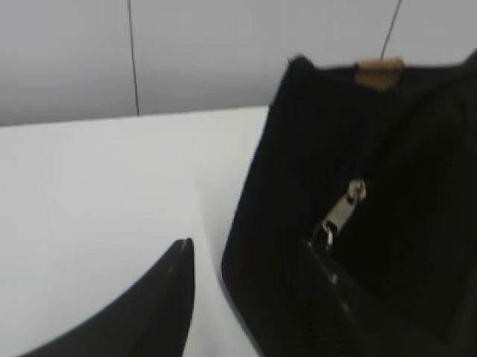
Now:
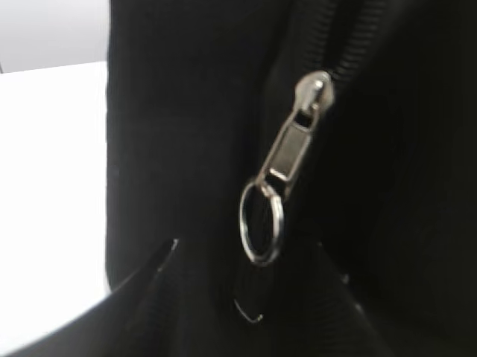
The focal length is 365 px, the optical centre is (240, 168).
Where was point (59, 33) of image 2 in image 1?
[193, 95]
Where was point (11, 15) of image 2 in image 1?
[163, 83]
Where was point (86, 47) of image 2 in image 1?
[210, 106]
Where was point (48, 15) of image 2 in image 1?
[187, 83]
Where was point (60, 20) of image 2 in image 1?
[195, 86]
